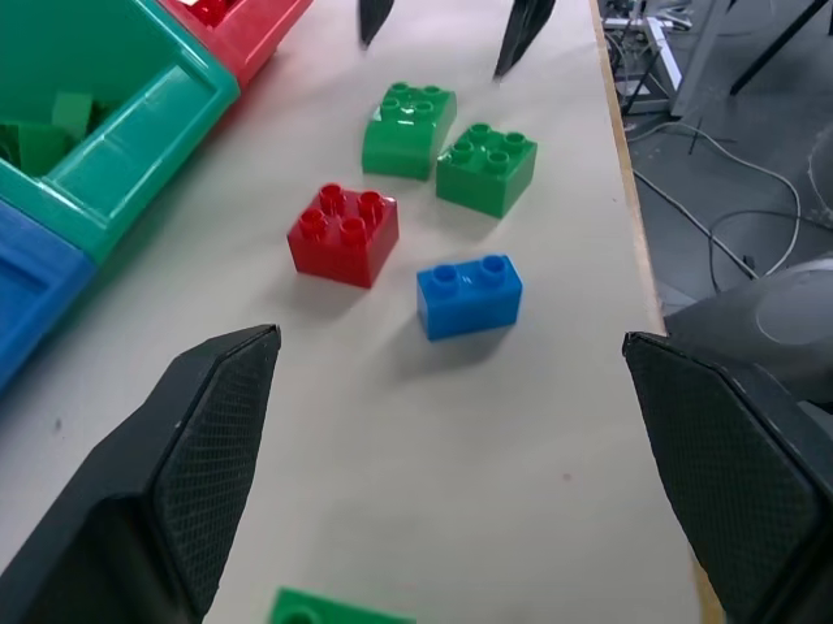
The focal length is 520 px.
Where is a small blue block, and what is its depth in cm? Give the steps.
Position in the image: (466, 298)
Edges: (419, 306), (520, 285)
Apparent size = sqrt((520 - 419)^2 + (306 - 285)^2) = 103 px
Physical size ≈ 3.4 cm
Depth = focal length * physical size / apparent size = 520 * 3.4 / 103 = 17.2 cm
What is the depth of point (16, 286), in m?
0.15
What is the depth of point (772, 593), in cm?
6.3
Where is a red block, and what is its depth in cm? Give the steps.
Position in the image: (342, 239)
Edges: (296, 222), (394, 245)
Apparent size = sqrt((394 - 296)^2 + (245 - 222)^2) = 101 px
Physical size ≈ 3.9 cm
Depth = focal length * physical size / apparent size = 520 * 3.9 / 101 = 20.1 cm
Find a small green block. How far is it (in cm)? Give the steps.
Position in the image: (484, 172)
Edges: (444, 153), (528, 182)
Apparent size = sqrt((528 - 444)^2 + (182 - 153)^2) = 89 px
Physical size ≈ 3.9 cm
Depth = focal length * physical size / apparent size = 520 * 3.9 / 89 = 22.8 cm
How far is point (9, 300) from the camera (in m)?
0.14
